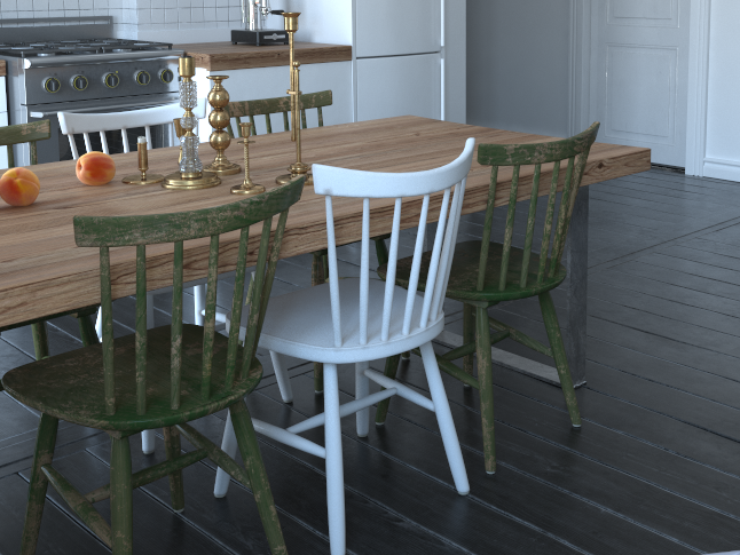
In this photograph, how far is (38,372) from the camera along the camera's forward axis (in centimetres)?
208

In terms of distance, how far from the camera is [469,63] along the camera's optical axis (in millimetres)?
7229

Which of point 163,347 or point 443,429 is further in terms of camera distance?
point 443,429

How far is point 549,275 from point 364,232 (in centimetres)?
71

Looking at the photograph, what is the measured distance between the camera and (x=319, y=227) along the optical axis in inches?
81.1

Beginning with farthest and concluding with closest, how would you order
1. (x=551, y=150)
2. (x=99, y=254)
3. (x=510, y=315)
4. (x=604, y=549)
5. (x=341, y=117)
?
(x=341, y=117) > (x=510, y=315) > (x=551, y=150) > (x=604, y=549) > (x=99, y=254)

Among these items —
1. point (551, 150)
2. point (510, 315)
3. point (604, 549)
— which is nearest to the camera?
point (604, 549)

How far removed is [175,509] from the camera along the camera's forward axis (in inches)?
96.0

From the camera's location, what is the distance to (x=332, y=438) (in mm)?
2208

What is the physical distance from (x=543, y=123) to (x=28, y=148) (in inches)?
149

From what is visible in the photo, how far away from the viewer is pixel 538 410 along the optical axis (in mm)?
2891

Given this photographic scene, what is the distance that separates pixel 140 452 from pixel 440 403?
83 centimetres

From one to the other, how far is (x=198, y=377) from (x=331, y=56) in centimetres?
291

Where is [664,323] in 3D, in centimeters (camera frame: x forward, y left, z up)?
(353, -103, -16)

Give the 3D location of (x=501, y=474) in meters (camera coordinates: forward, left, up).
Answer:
(2.55, -0.32, -0.48)

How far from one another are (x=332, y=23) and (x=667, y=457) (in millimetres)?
2928

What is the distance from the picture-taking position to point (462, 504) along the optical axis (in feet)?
7.96

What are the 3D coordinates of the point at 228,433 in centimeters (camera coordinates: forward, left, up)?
(244, 32, -35)

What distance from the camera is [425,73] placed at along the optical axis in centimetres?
506

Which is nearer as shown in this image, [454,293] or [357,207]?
[357,207]

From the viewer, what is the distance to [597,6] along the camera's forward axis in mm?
6323

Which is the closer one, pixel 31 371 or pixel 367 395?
pixel 31 371

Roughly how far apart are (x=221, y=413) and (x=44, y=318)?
0.68 metres
